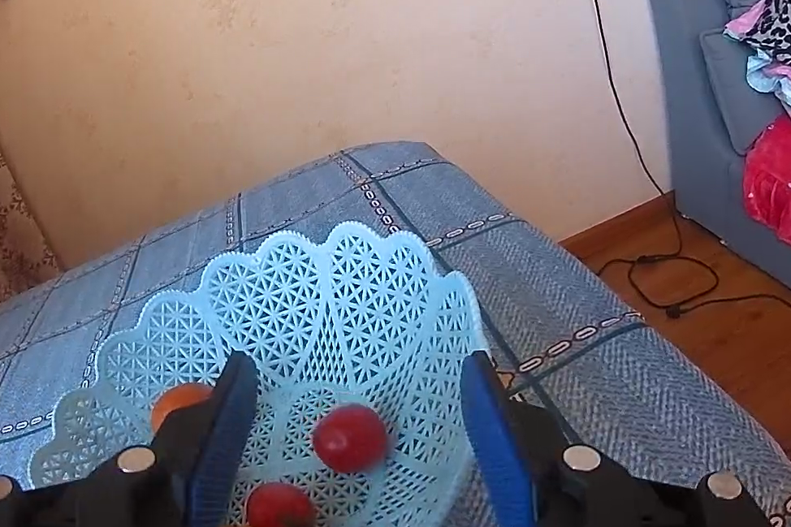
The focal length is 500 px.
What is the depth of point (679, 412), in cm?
15.9
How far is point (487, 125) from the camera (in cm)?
118.9
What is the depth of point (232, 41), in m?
1.012
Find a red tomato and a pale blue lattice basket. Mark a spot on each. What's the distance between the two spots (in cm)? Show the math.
Red tomato: pixel (348, 438), depth: about 18.3 cm
Pale blue lattice basket: pixel (357, 317), depth: about 24.4 cm
Offset in the image plane: about 3.9 cm
Depth offset = 24.4 - 18.3 = 6.1 cm
Straight-line distance = sqrt(offset in the image plane^2 + depth offset^2) = sqrt(3.9^2 + 6.1^2) = 7.2 cm
